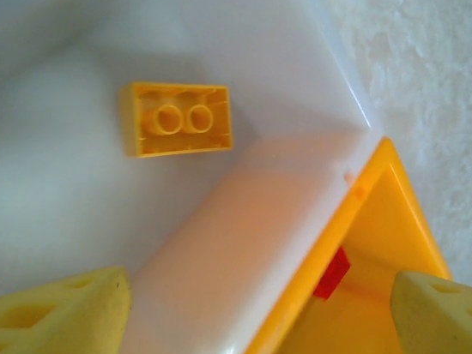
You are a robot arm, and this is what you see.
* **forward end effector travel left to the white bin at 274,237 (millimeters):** 34
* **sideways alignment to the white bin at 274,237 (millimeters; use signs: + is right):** 5
